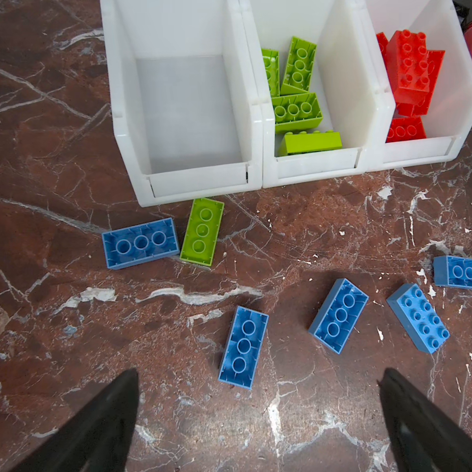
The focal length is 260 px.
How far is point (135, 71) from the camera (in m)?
0.28
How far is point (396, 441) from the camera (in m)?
0.08
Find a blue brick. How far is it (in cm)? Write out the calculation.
Location: (345, 302)
Edges: (323, 343), (354, 285)
Size in the image = √((354 - 323)² + (343 - 285)²) = 66 px
Real size ≈ 6.5 cm
Depth = focal length · real size / size in the image = 260 · 6.5 / 66 = 25.6 cm
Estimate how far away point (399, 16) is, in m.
0.32
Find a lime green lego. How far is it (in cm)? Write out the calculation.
Location: (198, 248)
Edges: (187, 227), (217, 234)
Size in the image = √((217 - 187)² + (234 - 227)²) = 31 px
Real size ≈ 3.1 cm
Depth = focal length · real size / size in the image = 260 · 3.1 / 31 = 26.0 cm
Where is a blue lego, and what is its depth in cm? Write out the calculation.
Location: (248, 325)
Edges: (227, 343), (260, 352)
Size in the image = √((260 - 227)² + (352 - 343)²) = 34 px
Real size ≈ 3.3 cm
Depth = focal length · real size / size in the image = 260 · 3.3 / 34 = 25.2 cm
